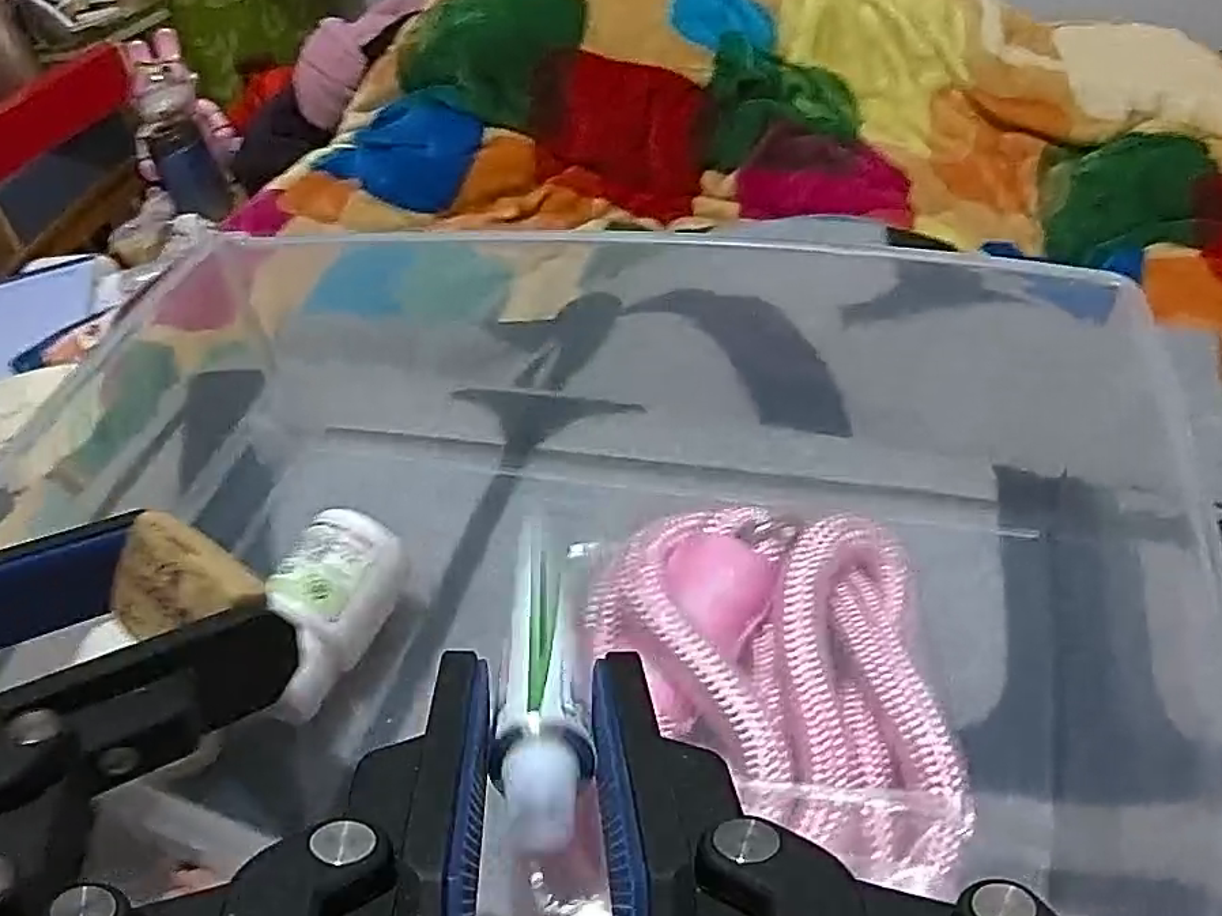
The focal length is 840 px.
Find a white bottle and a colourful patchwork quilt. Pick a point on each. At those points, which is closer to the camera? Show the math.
White bottle: pixel (336, 588), depth ≈ 19.2 cm
Colourful patchwork quilt: pixel (698, 78), depth ≈ 59.8 cm
Comparison: 19.2 < 59.8
Closer to the camera: white bottle
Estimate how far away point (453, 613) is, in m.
0.217
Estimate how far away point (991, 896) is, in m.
0.066
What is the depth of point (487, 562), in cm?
22.7
